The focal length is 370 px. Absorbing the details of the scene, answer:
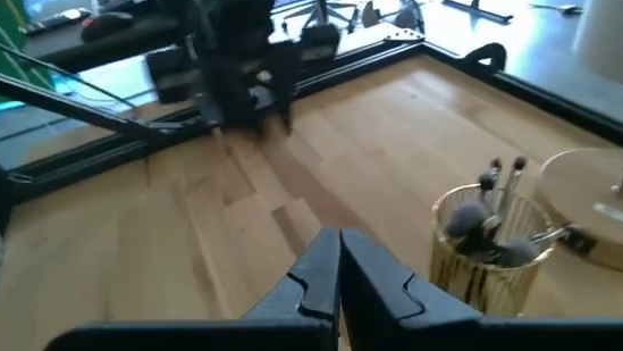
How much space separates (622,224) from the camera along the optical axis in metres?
0.325

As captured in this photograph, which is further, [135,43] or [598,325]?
[135,43]

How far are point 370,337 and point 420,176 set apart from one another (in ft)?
1.318

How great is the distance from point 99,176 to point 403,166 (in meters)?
0.442

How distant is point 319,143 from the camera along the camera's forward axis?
0.536m

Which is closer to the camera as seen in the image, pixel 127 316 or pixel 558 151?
pixel 127 316

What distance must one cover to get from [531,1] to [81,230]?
3.391 metres

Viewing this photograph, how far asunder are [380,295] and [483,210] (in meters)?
0.199

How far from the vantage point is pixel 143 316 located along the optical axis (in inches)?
14.15

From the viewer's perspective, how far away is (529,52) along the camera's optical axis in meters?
2.286

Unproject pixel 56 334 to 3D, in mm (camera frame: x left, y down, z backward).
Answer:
(250, 156, -356)

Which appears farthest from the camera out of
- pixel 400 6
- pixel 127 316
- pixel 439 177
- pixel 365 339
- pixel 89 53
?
pixel 400 6

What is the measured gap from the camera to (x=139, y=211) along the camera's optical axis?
47.7 cm

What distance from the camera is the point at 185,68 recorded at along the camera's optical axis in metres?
0.346

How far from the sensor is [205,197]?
0.480 meters

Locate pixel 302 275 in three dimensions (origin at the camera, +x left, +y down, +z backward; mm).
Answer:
(2, 20, -75)

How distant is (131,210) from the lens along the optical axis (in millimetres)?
481

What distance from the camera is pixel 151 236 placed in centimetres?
44.0

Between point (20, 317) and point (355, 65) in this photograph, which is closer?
point (20, 317)

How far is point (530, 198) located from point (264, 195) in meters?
0.304

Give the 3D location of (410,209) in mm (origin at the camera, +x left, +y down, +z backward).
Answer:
(-111, 38, -418)

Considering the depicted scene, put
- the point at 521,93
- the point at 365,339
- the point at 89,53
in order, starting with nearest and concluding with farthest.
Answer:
the point at 365,339
the point at 521,93
the point at 89,53

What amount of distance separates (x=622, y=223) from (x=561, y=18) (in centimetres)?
292.7
